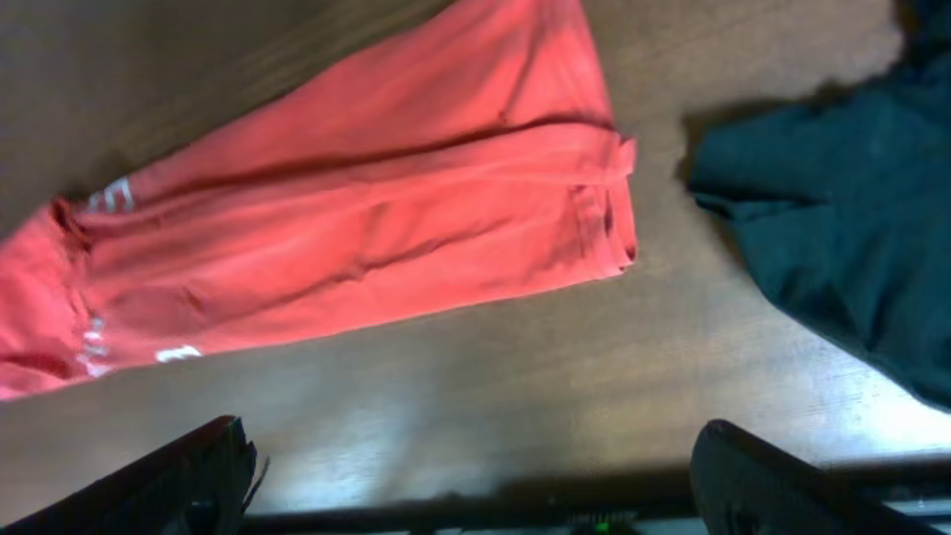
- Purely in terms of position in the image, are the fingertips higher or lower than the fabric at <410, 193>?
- lower
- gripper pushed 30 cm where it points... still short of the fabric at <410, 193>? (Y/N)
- N
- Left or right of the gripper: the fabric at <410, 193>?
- left
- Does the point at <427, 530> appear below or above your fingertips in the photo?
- below
